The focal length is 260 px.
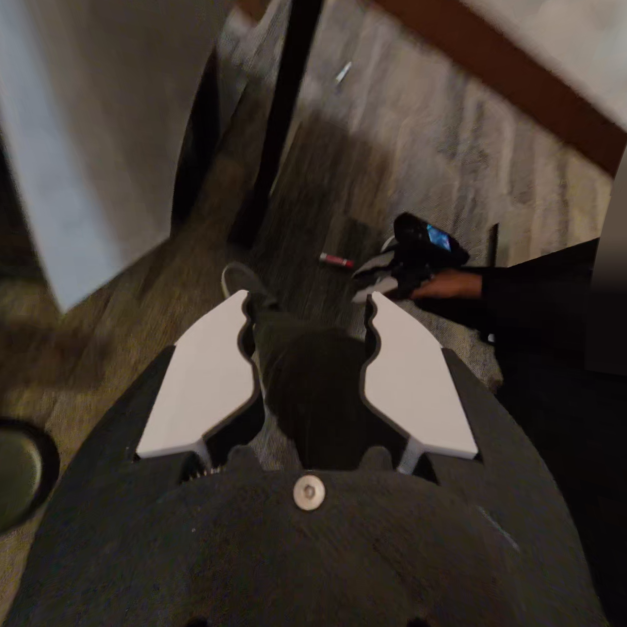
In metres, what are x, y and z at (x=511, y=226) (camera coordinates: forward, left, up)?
(1.258, -0.949, 0.416)

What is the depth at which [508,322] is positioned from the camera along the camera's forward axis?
319mm

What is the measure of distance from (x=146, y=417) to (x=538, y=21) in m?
0.34

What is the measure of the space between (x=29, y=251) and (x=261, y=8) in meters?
0.78

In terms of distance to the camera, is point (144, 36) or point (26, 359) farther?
point (26, 359)

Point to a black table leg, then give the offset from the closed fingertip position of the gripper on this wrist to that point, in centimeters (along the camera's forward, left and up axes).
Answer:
(288,112), offset (48.2, 5.8, 47.1)

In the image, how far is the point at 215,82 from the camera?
0.67 metres

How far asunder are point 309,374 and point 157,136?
437 millimetres

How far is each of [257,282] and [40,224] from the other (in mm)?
490

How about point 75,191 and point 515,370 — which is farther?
point 75,191

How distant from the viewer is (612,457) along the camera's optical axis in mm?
178

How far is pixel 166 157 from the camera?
0.46m

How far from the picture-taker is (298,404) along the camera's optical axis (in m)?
0.38

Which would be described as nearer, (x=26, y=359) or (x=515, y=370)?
(x=515, y=370)

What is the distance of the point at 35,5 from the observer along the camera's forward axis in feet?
0.68

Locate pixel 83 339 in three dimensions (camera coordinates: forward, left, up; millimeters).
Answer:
(642, 561, -63)

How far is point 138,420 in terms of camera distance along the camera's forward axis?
6.7 cm

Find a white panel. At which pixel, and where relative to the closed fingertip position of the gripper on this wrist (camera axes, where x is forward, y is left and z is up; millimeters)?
[85, 136], offset (161, 263, 197)

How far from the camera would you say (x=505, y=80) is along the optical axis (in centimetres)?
19.9
